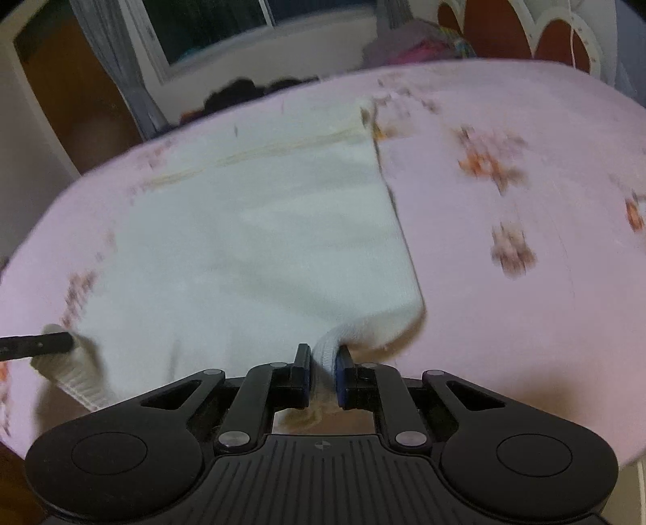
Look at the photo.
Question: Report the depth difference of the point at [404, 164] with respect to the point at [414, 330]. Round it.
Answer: 5 inches

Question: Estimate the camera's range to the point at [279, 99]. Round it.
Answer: 24 inches

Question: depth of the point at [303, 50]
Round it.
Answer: 64 inches

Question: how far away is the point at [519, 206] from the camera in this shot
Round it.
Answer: 9 inches

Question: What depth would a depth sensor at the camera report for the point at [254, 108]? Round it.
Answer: 24 inches

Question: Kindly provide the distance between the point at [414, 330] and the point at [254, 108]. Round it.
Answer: 26 inches

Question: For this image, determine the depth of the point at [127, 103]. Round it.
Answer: 62 inches

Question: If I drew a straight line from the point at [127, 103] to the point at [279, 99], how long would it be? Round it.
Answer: 74 inches

